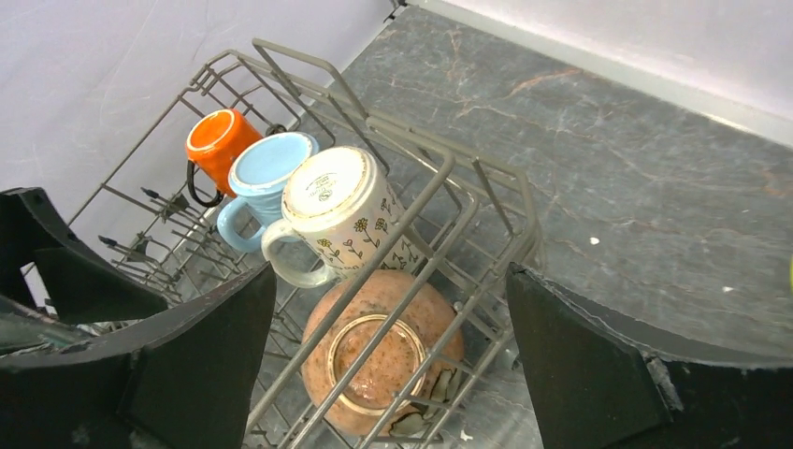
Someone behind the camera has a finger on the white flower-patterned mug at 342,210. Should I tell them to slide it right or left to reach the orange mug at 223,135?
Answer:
left
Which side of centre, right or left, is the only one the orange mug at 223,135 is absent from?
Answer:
right
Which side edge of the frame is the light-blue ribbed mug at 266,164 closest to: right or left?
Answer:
left
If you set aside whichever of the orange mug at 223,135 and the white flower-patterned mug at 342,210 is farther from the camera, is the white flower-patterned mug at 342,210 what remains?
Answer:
yes
